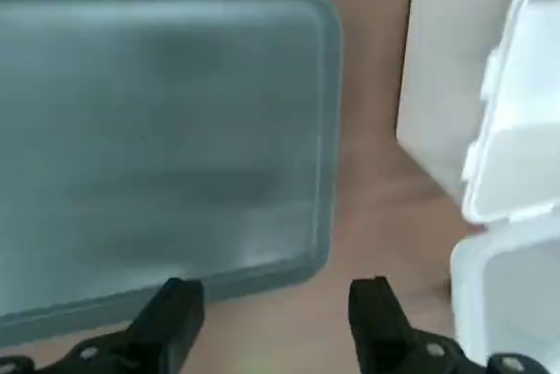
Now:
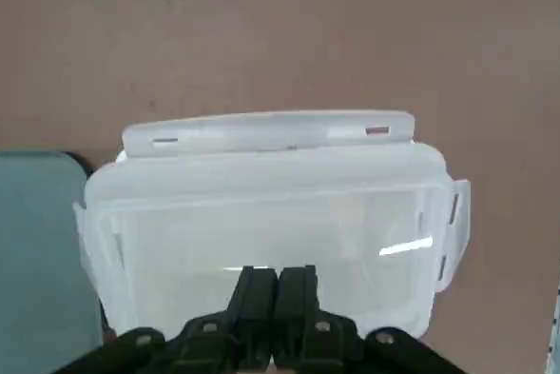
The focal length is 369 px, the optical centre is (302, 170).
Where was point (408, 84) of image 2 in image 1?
out of view
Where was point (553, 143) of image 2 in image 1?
out of view
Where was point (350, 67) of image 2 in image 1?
out of view
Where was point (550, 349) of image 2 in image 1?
out of view
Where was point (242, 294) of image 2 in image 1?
on the gripper
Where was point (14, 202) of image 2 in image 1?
[240, 65]
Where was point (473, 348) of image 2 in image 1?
out of view
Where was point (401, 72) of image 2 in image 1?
out of view
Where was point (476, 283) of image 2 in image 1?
out of view
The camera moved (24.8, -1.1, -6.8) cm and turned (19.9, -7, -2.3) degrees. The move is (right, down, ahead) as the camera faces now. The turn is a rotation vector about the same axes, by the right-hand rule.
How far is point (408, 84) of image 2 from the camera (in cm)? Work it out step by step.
Match in image 1: out of view, so can't triangulate
Estimated depth ≈ 37.3 cm
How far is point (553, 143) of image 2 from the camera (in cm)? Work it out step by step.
Match in image 1: out of view, so can't triangulate
Estimated depth ≈ 41.1 cm
